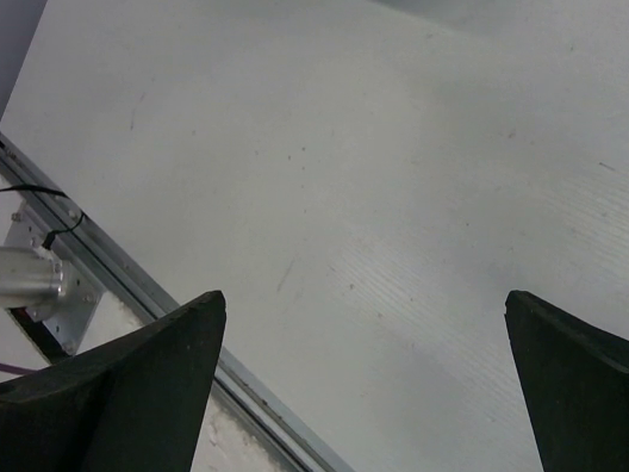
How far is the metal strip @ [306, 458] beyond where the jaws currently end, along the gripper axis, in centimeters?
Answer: 2.8 centimeters or so.
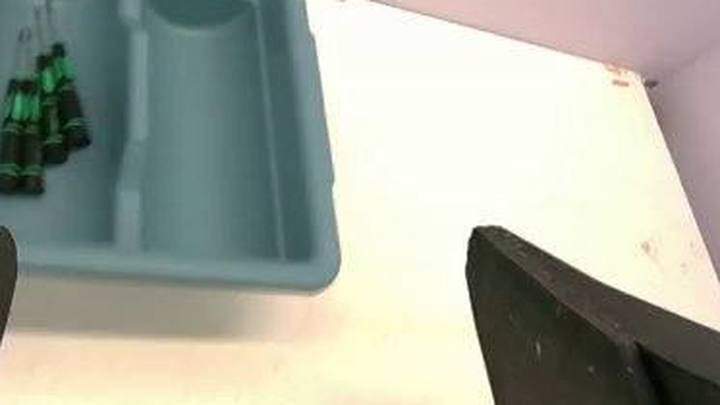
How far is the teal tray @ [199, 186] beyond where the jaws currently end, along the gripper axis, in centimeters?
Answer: 26.5 centimeters or so.
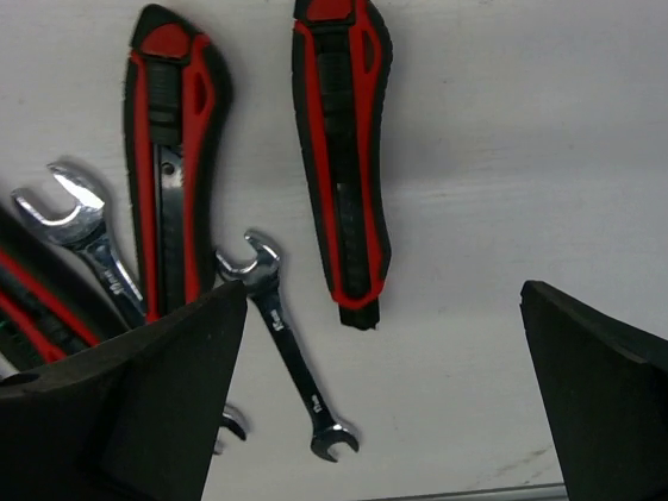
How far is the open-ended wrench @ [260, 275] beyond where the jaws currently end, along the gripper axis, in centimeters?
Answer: 5.2 centimeters or so.
